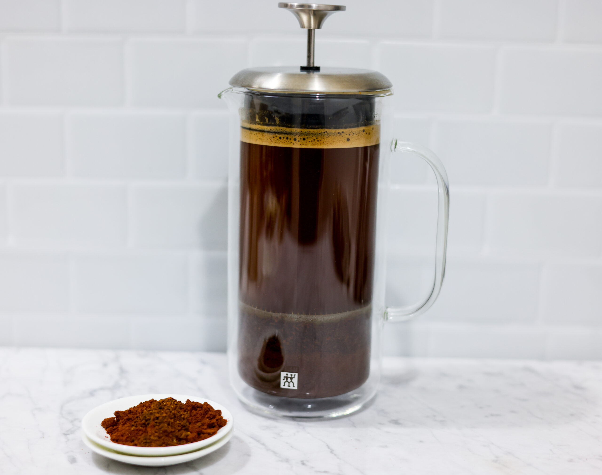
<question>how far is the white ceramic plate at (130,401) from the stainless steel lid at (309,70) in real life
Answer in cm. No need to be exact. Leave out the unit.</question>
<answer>24</answer>
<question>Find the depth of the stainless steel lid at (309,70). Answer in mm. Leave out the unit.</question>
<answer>599</answer>
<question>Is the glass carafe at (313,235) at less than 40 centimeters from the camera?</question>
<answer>No</answer>
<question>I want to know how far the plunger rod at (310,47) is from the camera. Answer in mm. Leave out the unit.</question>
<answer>608</answer>
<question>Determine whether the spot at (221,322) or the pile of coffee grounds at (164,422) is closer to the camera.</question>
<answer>pile of coffee grounds at (164,422)</answer>
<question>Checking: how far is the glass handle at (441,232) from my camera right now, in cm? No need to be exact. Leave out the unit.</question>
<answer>65</answer>
